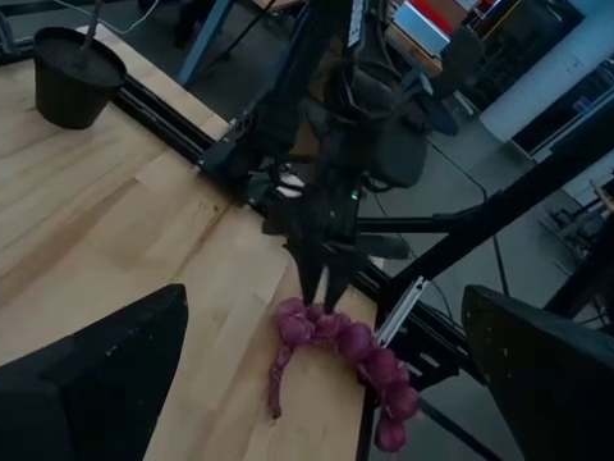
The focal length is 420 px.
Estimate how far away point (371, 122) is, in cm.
41.3
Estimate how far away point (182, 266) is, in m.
0.580
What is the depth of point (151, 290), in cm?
52.9
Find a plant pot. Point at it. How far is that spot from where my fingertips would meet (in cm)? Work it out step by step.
Where the fingertips would meet: at (330, 306), depth ≈ 11.0 cm
Plant pot: at (79, 83), depth ≈ 54.7 cm
Ahead = object depth - fingertip depth = 54.7 - 11.0 = 43.7 cm
Right of the fingertips ≈ -29.2 cm
Down from the fingertips ≈ -21.9 cm
Straight-line distance = √(ahead² + right² + down²) = √(43.7² + (-29.2)² + (-21.9)²) = 56.9 cm
